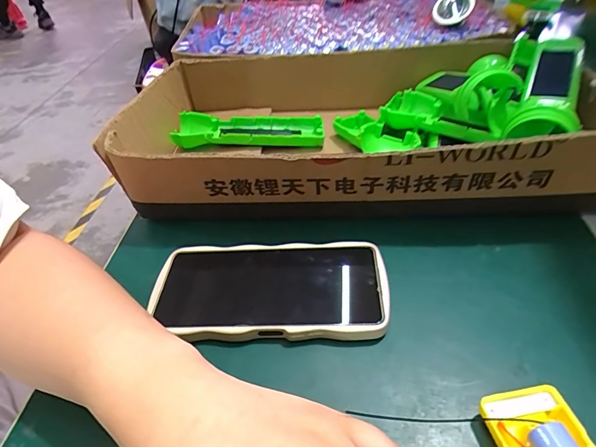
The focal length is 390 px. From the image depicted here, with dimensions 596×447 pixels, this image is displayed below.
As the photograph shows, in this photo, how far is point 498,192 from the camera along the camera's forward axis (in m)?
0.309

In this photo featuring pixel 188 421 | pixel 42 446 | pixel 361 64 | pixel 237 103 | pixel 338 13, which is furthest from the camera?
pixel 338 13

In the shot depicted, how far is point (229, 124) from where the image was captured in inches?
17.77

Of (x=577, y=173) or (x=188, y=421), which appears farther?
(x=577, y=173)

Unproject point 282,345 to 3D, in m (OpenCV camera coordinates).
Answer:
(-0.011, 0.083, 0.261)

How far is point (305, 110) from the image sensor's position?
504 mm

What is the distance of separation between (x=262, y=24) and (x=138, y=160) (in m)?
0.336

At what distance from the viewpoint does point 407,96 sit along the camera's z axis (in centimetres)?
40.2

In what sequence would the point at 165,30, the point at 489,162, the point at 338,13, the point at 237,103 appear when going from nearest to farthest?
the point at 489,162 < the point at 237,103 < the point at 338,13 < the point at 165,30

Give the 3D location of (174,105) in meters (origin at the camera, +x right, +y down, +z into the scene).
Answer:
(-0.143, -0.136, 0.453)

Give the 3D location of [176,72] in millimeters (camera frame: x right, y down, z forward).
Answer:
(-146, -180, 472)

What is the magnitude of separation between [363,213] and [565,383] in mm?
182

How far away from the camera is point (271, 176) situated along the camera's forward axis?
312 millimetres

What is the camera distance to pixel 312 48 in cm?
48.5

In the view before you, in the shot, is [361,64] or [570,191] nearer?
[570,191]

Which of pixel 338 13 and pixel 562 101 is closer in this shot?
pixel 562 101

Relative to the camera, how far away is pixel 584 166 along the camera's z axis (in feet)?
0.936

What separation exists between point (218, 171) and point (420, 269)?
0.177 meters

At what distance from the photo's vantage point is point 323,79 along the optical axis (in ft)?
1.542

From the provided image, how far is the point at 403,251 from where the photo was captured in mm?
315

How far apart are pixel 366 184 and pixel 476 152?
3.25 inches

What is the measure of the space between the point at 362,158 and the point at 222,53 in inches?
11.35

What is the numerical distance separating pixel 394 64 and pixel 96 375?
41.3 centimetres
